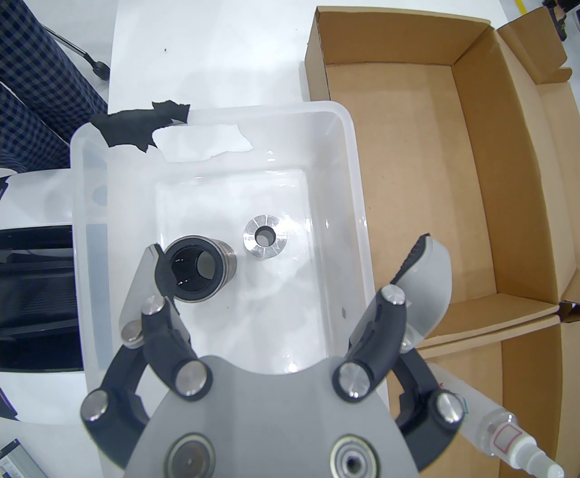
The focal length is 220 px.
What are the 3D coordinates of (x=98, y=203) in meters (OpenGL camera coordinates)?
(-0.133, 0.021, -0.155)

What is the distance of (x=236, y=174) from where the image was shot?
23.9cm

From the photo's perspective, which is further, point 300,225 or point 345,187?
point 300,225

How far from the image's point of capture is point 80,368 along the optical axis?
1.398 feet

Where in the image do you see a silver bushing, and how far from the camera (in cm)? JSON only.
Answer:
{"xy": [265, 236], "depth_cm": 19.2}

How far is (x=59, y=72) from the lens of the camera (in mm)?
437

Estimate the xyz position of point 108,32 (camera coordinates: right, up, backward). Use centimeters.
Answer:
(-75.3, 88.2, -86.2)

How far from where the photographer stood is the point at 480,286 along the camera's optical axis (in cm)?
24.2

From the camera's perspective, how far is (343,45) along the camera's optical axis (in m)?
0.229

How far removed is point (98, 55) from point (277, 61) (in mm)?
1122

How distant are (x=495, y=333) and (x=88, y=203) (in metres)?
0.343

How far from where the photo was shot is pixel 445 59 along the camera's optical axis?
250mm

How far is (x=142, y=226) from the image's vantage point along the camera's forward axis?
0.727 ft

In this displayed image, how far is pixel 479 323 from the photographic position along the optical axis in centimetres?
18.1

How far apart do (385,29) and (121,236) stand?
0.336m

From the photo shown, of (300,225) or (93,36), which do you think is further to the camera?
(93,36)

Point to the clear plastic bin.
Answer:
(357,182)

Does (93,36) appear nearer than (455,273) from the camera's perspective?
No

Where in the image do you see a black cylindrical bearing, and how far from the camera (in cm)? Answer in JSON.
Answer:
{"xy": [195, 270], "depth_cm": 22.2}

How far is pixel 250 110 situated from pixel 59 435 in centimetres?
75.2
